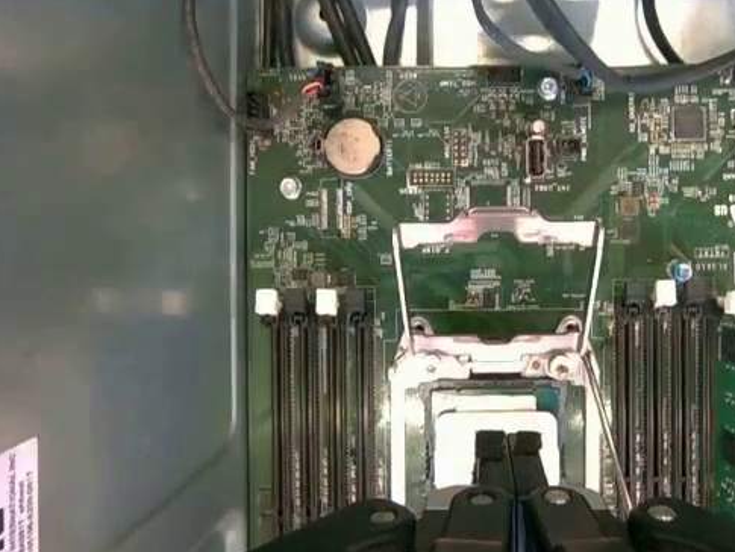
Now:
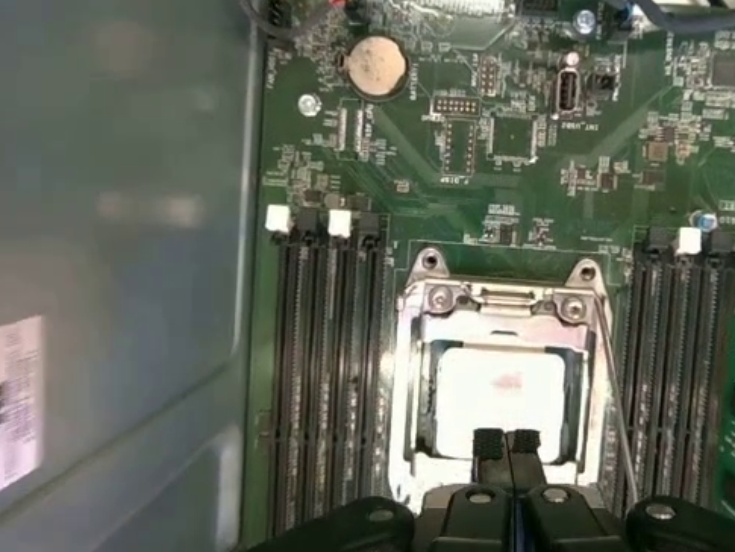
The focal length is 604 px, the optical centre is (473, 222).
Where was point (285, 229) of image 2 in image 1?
[274, 312]
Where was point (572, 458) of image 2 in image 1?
hidden
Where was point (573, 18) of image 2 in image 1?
[537, 86]
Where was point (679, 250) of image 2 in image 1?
[657, 303]
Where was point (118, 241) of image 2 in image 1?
[110, 350]
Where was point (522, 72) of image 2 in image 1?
[492, 140]
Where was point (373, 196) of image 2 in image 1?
[358, 270]
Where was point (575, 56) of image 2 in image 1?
[540, 124]
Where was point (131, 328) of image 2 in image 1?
[126, 430]
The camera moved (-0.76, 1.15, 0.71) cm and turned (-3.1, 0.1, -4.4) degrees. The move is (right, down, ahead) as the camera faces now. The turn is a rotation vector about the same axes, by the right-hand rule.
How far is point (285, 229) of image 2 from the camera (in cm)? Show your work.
Match in image 1: (274, 312)
Lens distortion: small
With the camera's turn undone = (274, 312) rotated by (3.1, -0.1, 4.4) degrees = (269, 263)
Parallax in y = 263 − 229 = 34 px
Pixels from centre = 263 − 222 = 41 px
Depth = (focal length × move down − pixels from centre × move ahead) / parallax = (604 × 1.15 − 41 × 0.71) / 34 = (694.6 − 29.11) / 34 = 665.49 / 34 = 19.6 cm
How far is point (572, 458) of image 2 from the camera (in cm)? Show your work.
Match in image 1: hidden, so can't triangulate
Depth ≈ 21.2 cm
